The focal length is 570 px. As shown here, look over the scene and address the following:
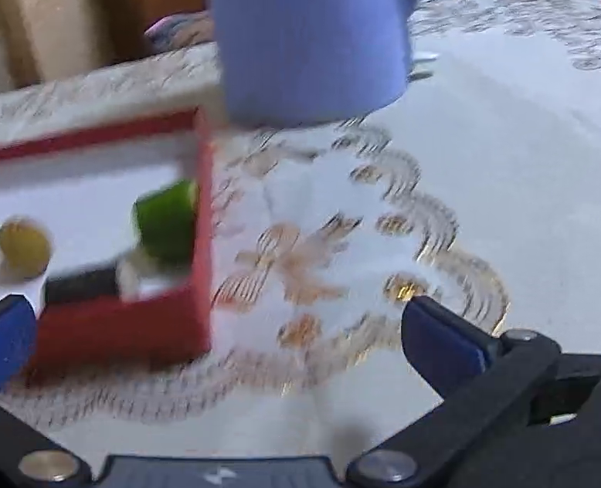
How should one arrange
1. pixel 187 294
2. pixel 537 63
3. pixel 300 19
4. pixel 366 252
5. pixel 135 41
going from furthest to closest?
pixel 135 41 → pixel 537 63 → pixel 300 19 → pixel 366 252 → pixel 187 294

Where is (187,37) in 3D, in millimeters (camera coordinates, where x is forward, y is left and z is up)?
(1094, 225, 416)

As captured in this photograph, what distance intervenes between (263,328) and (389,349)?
5.2 cm

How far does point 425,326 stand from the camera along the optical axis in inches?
4.83

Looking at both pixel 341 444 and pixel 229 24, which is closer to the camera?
pixel 341 444

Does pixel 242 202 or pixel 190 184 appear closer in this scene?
pixel 190 184

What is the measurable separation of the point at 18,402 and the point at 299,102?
27.6cm

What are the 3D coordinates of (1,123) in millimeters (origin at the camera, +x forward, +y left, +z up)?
(523, 305, 119)

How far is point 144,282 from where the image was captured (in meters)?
0.262

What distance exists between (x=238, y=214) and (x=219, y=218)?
0.035 ft

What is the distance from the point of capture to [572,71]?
0.411 metres

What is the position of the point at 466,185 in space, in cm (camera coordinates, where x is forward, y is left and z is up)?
(29.6, -8.8, 2.9)

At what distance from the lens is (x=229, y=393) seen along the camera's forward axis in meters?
0.201

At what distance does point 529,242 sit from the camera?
0.813 feet

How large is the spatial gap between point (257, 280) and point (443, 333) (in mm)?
149

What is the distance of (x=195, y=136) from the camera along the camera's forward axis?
357 millimetres

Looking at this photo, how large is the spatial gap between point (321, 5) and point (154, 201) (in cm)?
19.6

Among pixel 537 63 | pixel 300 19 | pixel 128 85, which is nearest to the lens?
pixel 300 19

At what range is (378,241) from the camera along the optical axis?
26.6 cm

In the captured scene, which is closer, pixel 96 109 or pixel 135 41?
pixel 96 109

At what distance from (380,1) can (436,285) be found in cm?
24.0

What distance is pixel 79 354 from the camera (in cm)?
20.9

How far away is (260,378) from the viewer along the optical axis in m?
0.205
